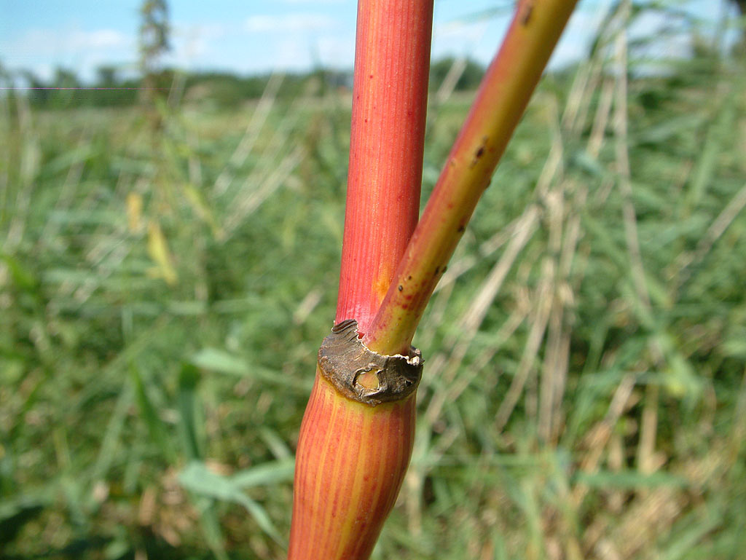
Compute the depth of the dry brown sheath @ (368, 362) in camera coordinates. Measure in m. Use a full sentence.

The distance from the camera to the dry brown sheath @ (368, 362) is 0.166 metres.

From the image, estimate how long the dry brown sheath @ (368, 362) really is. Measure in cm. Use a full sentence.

Based on the photo, the length of the dry brown sheath @ (368, 362) is estimated at 1.9 centimetres.

